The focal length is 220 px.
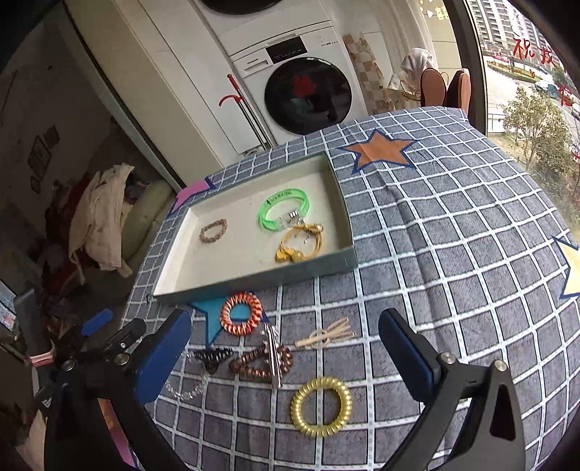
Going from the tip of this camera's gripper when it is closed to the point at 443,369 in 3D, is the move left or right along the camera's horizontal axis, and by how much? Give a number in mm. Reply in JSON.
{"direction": "right", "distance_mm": 57}

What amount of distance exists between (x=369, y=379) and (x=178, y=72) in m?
1.413

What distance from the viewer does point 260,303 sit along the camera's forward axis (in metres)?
0.239

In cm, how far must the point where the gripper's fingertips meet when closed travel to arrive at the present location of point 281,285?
11.8

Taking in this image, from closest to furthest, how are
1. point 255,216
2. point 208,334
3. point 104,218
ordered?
1. point 208,334
2. point 255,216
3. point 104,218

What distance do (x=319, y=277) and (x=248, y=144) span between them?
4.257ft

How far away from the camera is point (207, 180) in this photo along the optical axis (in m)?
0.551

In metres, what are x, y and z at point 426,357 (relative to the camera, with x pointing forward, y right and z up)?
(0.064, 0.054, -0.041)

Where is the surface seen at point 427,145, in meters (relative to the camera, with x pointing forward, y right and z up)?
(0.295, 0.247, 0.175)

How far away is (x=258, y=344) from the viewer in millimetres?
215

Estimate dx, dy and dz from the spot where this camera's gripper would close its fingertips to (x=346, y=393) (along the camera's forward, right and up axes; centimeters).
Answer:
(1.6, 4.9, -8.0)

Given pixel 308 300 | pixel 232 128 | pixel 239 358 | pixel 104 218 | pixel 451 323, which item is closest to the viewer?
pixel 451 323

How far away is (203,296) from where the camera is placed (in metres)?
0.270

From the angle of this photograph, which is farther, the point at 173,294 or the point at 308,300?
the point at 173,294

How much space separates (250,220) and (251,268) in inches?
3.82

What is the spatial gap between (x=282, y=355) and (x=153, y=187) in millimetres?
1235

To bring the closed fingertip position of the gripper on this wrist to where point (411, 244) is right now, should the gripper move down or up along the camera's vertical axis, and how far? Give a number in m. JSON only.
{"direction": "up", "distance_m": 0.040}

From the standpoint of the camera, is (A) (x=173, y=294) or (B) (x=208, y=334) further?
(A) (x=173, y=294)

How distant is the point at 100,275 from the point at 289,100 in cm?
153.6

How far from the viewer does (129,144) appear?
39.69 inches

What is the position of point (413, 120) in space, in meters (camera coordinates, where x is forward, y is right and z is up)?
(0.360, 0.275, 0.272)

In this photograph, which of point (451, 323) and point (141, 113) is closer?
point (451, 323)

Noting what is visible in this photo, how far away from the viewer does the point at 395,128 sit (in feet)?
1.192

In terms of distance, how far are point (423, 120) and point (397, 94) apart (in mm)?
577

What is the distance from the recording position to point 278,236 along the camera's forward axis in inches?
11.72

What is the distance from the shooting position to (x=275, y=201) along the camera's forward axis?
13.49 inches

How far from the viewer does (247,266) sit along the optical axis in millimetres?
286
